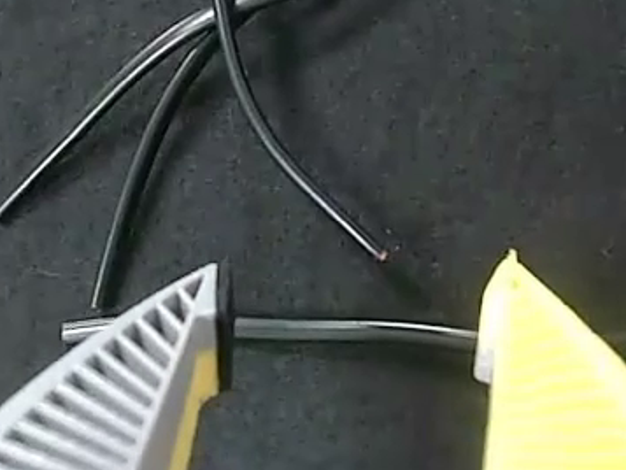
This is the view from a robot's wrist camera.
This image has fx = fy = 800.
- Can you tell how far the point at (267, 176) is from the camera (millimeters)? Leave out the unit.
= 176
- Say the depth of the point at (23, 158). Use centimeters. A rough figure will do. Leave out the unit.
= 19
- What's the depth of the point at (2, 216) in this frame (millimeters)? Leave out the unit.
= 188
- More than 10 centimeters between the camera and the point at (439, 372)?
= yes
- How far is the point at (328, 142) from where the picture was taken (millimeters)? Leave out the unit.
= 175
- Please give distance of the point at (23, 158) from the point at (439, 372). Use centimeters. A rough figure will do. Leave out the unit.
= 11
